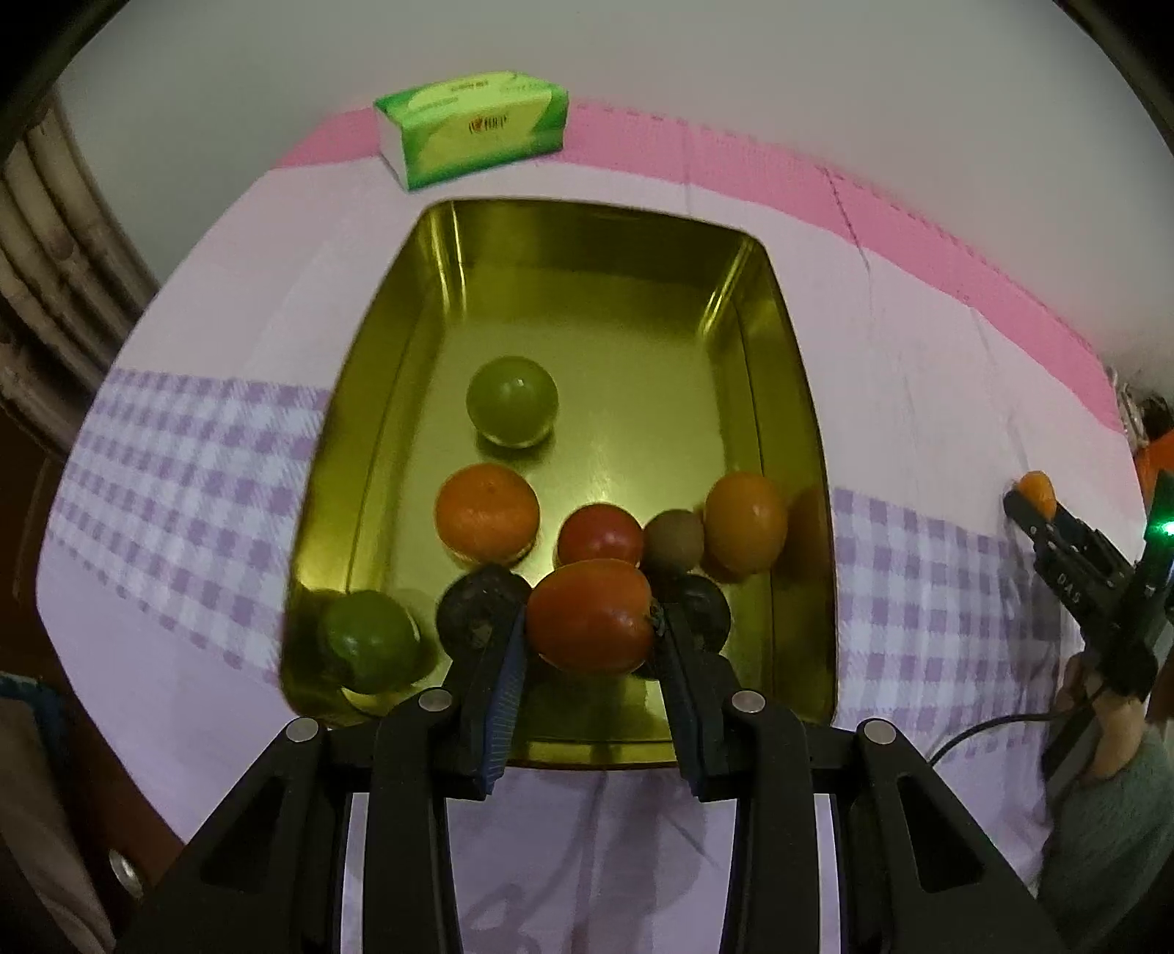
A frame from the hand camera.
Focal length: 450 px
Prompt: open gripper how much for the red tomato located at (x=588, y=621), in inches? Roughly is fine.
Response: ~1 inch.

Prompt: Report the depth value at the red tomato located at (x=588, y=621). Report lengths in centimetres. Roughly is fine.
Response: ~10 centimetres.

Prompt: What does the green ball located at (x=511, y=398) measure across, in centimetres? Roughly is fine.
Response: ~4 centimetres.

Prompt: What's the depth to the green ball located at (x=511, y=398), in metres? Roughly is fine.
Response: ~0.16 metres.

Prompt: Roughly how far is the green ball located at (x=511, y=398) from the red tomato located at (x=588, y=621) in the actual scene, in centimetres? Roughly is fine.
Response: ~10 centimetres.

